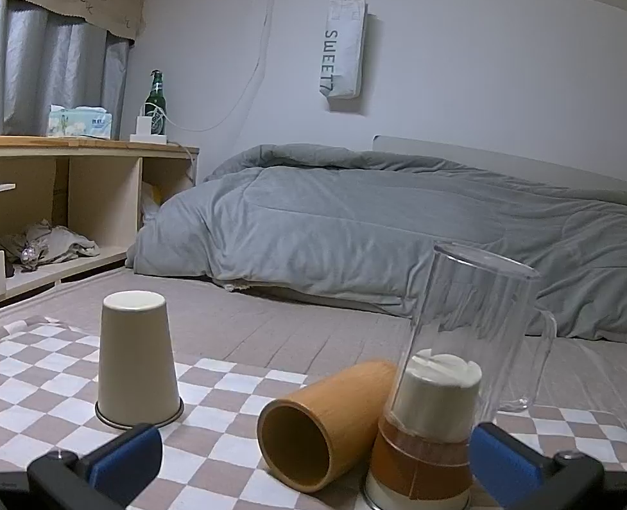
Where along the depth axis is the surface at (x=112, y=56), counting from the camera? 145.1 cm, roughly.
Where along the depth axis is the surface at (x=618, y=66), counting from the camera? 121.7 cm, roughly.
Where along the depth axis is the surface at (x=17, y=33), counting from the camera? 100.4 cm, roughly.
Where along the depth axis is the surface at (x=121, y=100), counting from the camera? 154.5 cm, roughly.
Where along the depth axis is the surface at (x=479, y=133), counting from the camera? 135.4 cm, roughly.
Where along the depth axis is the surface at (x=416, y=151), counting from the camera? 138.2 cm, roughly.
